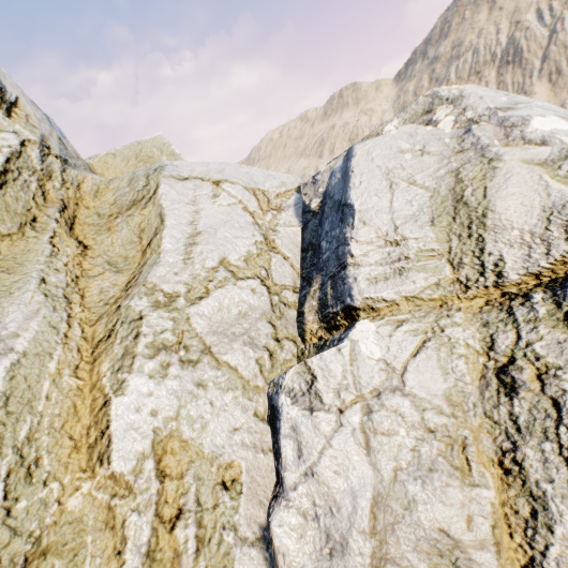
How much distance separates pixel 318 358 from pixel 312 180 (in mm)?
5063

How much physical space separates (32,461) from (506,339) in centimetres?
504

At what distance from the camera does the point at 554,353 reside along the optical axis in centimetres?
344

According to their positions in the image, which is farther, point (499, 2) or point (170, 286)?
point (499, 2)

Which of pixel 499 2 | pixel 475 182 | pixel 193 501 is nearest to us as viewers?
pixel 193 501

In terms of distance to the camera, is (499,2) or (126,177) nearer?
(126,177)

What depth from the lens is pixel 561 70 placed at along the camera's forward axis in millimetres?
46533

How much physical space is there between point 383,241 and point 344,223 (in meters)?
0.71

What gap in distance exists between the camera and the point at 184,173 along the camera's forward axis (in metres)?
6.88

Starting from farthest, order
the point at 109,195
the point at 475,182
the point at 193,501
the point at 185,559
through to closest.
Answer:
the point at 109,195 → the point at 475,182 → the point at 193,501 → the point at 185,559

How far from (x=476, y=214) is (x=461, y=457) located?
9.56 feet

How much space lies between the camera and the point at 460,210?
4.71 m

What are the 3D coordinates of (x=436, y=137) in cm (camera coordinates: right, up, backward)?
(240, 231, -538)

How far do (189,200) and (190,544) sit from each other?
520 centimetres

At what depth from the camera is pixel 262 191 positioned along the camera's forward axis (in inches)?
300

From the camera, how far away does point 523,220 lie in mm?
4099

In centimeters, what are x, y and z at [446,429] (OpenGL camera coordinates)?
(167, -149, -362)

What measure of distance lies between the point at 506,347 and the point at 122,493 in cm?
426

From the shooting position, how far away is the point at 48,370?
396 centimetres

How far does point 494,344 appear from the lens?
3797 mm

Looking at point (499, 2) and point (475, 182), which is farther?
point (499, 2)

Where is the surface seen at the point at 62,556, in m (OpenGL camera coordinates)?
(-2.11, -2.59, -3.30)

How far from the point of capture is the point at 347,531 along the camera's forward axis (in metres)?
3.37
